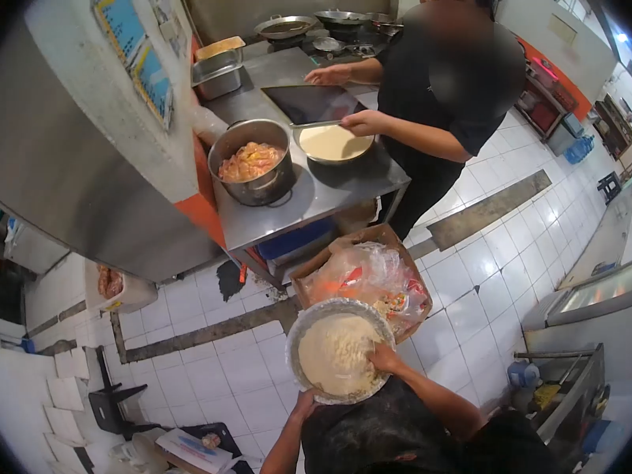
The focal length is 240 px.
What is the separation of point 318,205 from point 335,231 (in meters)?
0.540

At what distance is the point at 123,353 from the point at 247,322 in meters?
1.315

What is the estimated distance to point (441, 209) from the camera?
166.0 cm

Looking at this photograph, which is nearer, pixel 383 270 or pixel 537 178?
pixel 383 270

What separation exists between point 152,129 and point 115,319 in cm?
202.0

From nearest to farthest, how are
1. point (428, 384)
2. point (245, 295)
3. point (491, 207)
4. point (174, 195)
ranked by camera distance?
point (428, 384)
point (174, 195)
point (245, 295)
point (491, 207)

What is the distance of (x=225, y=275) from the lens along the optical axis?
62.83 inches

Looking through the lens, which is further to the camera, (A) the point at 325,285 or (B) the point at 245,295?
(B) the point at 245,295

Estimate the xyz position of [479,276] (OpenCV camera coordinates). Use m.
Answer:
(1.235, 0.293, 1.508)

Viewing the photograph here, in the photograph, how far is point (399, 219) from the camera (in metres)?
1.066

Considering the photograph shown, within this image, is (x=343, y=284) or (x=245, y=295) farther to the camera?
(x=245, y=295)

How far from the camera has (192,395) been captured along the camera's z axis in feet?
4.124

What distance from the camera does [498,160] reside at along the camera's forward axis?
6.137 ft

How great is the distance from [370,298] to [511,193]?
2.069m

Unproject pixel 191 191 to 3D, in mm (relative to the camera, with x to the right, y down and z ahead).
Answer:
(-349, -128, 606)

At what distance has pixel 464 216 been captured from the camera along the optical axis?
169.2cm

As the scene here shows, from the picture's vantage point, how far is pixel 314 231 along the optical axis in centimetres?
126.6

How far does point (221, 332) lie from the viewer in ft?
4.712

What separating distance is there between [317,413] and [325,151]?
863mm

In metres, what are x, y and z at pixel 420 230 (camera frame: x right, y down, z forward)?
(0.755, -0.046, 1.638)

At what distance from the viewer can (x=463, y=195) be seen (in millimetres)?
1702

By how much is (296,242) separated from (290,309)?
19.37 inches

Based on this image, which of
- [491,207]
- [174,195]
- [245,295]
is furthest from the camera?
[491,207]
